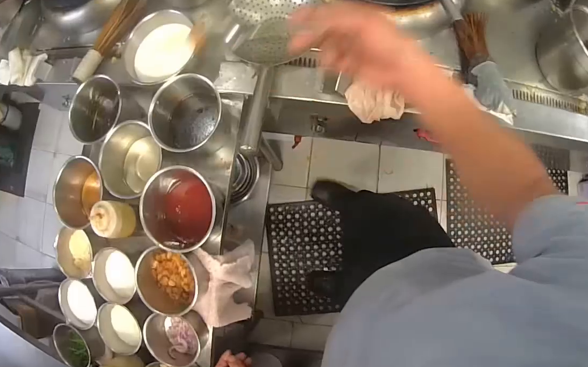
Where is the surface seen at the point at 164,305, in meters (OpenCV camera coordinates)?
(-0.283, 0.268, 0.648)

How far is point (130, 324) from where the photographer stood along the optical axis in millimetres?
596

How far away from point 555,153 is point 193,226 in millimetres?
1753

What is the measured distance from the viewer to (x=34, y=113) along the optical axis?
147.9 centimetres

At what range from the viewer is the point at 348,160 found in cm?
139.2

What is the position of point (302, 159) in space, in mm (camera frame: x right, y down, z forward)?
(37, -100, 1393)

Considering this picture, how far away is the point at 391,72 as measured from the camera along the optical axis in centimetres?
31.9

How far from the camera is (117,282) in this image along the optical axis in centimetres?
62.3

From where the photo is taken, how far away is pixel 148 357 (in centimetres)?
63.8

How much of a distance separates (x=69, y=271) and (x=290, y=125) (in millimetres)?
986

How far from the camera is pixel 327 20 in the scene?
0.306m

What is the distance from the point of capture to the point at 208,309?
630 millimetres

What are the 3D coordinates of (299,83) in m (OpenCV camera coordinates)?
(0.009, -0.207, 0.662)

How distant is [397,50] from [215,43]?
54.9 centimetres

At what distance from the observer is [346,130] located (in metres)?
1.293
